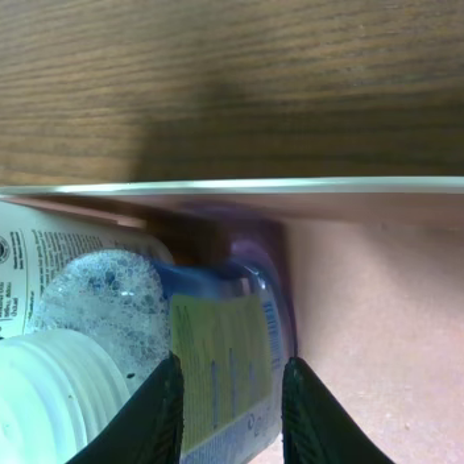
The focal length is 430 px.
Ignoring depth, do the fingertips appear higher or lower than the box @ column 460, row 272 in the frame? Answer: lower
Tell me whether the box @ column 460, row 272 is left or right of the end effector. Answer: right
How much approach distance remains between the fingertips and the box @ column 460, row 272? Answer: 6.9 centimetres
